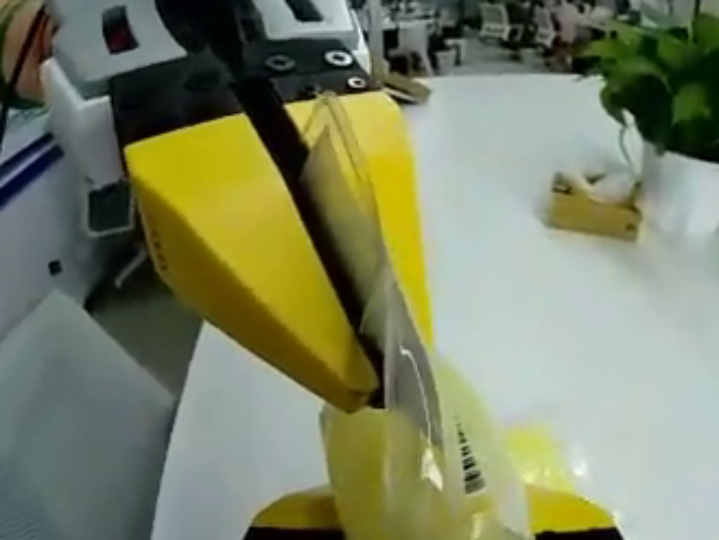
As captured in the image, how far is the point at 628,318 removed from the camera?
0.432m

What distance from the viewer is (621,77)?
0.514m

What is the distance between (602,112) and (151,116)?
4.337 feet

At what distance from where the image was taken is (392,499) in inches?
2.51

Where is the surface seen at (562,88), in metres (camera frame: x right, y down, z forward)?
(0.670, -0.629, 1.375)

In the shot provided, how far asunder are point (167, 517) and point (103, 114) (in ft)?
1.154

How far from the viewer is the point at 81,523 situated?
0.286 metres

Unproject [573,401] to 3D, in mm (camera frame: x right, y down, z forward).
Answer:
(184, 116, 360)

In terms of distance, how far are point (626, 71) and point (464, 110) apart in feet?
2.251

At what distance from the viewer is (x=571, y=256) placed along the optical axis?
54.2 cm

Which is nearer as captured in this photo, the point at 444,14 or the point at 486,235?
the point at 486,235

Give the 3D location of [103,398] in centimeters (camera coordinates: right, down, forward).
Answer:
(-23.3, 11.1, 35.7)

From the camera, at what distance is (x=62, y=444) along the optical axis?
30.4 cm

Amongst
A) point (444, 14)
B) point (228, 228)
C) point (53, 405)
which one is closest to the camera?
point (228, 228)

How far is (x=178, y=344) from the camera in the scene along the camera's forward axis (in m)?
1.739

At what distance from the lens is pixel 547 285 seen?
501 millimetres

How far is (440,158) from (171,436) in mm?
689

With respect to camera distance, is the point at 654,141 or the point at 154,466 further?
the point at 654,141

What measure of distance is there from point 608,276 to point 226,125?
1.763ft

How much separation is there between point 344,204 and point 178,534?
1.166ft

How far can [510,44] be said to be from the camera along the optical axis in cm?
537.6

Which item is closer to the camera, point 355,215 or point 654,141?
point 355,215

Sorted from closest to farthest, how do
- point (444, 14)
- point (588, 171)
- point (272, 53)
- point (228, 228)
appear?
point (228, 228) < point (272, 53) < point (588, 171) < point (444, 14)
